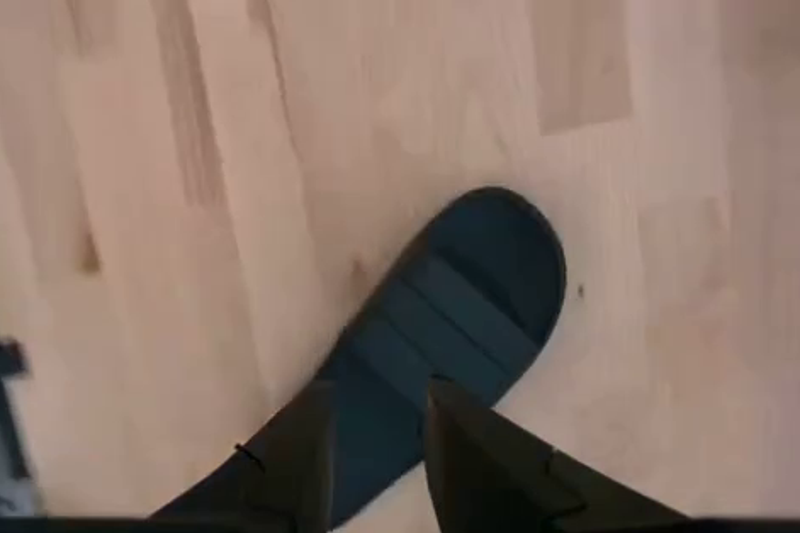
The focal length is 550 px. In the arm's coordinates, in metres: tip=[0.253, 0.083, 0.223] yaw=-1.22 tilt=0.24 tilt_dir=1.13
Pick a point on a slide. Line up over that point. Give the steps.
Slide: at (456, 306)
Spot straight below the gripper: (403, 275)
Gap right in the picture ≈ 0.029 m
Gap up in the picture ≈ -0.015 m
Picture right, in the arm's axes = (cos(yaw), sin(yaw)) = (cos(-1.22), sin(-1.22)) = (0.344, -0.939)
Picture up, in the arm's axes = (-sin(yaw), cos(yaw)) = (0.939, 0.344)
Move = gap right * picture right + gap up * picture up = 0.029 * (0.344, -0.939) + (-0.015) * (0.939, 0.344) = (-0.004, -0.032) m
Target = tip + move = (0.253, 0.083) + (-0.004, -0.032) = (0.249, 0.051) m
Distance to move = sqrt((-0.004)^2 + (-0.032)^2) = 0.032 m
Lined up before the move (within 0.02 m)? 0.032 >= 0.02, so no
